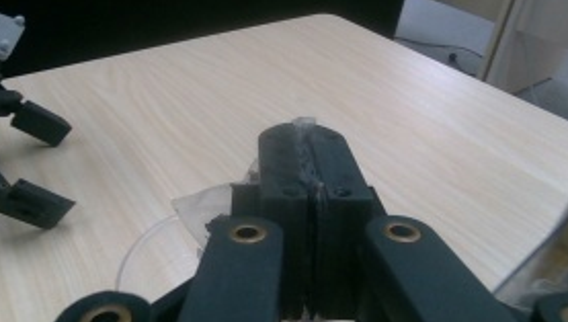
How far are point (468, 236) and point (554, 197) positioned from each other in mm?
95

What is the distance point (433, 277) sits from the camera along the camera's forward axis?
0.065m

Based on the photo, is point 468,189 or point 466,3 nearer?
point 468,189

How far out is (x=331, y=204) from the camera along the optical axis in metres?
0.081

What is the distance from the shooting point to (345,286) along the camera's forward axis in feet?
0.277

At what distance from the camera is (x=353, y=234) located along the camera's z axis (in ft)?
0.269

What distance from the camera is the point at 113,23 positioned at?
80.4 cm

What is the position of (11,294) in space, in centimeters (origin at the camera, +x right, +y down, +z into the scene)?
(-15.3, 7.5, 24.4)

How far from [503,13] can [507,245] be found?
1479mm

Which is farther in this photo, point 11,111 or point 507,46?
point 507,46

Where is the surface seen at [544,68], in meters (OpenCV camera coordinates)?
(1.060, -0.380, 1.856)

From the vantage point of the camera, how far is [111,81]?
0.436 metres

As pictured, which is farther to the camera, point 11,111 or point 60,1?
point 60,1

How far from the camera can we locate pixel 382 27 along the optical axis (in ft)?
4.605

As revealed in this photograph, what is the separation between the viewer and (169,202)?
1.028 feet

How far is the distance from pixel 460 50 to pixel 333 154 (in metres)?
2.178

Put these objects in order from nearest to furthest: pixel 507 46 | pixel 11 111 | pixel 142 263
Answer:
pixel 142 263 < pixel 11 111 < pixel 507 46

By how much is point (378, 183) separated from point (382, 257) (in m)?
0.285

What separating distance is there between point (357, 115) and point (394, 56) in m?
0.153

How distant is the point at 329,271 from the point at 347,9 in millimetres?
1253

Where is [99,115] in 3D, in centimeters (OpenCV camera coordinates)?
(-16.6, -4.1, 38.8)

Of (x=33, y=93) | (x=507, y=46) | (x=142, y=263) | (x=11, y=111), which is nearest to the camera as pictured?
(x=142, y=263)

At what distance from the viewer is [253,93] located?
17.27 inches
